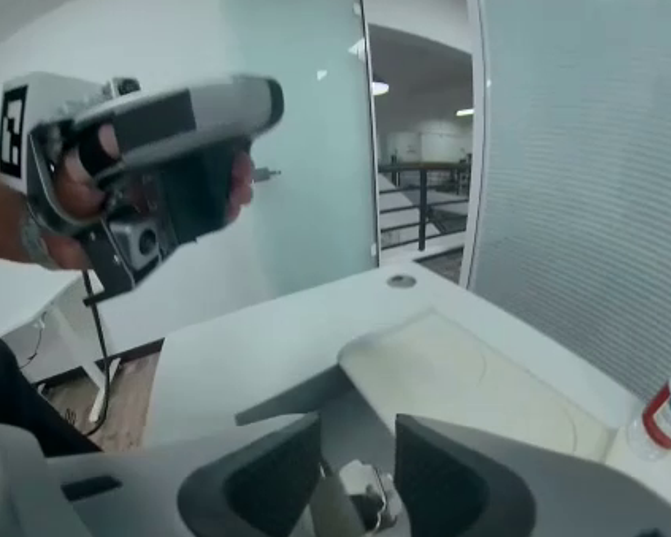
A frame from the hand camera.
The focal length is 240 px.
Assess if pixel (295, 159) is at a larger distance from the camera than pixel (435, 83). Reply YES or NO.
NO
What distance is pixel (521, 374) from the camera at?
0.19 m
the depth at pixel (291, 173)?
1.55 m
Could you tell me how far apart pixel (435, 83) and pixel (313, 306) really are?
3.60 m
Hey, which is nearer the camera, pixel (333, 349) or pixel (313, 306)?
pixel (333, 349)
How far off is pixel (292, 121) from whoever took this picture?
1.44 m
